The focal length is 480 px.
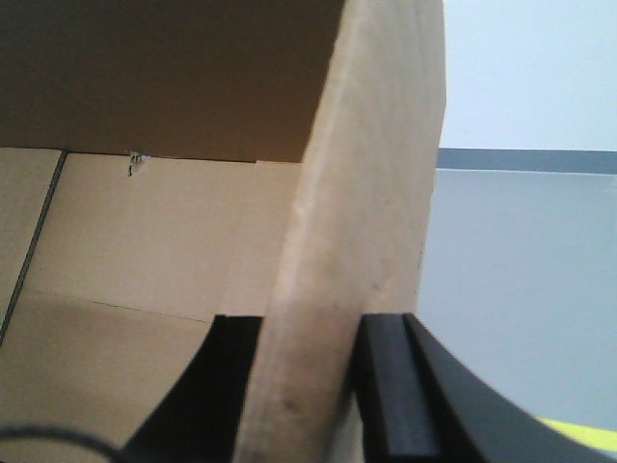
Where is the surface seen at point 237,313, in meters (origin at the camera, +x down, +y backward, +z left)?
(0.071, -0.340, 0.051)

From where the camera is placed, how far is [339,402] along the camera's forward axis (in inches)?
3.74

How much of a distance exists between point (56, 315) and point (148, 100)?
19.8 centimetres

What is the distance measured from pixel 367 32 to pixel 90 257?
1.200 ft

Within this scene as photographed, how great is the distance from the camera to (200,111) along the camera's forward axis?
1.062 ft

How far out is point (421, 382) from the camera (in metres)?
0.085

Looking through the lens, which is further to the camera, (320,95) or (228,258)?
(228,258)

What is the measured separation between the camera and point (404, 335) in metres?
0.097

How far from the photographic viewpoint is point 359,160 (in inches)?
4.02

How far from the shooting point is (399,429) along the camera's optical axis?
74 mm

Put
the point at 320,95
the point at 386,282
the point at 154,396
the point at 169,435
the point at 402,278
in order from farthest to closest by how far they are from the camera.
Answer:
the point at 154,396
the point at 320,95
the point at 402,278
the point at 386,282
the point at 169,435

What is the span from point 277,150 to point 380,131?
242 millimetres

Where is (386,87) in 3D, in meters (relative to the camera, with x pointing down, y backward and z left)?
(-0.031, -0.120, -0.019)

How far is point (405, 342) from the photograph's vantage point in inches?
3.73

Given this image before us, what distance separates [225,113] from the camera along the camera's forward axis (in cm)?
32.0

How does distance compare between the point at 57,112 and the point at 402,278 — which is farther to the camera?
the point at 57,112

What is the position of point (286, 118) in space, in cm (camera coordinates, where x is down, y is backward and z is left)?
(-6.1, -30.7, 1.5)

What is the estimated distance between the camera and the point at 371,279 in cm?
12.0

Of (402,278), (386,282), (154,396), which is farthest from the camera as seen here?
(154,396)

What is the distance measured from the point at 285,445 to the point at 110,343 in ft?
1.087

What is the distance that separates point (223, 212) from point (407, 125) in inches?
9.76
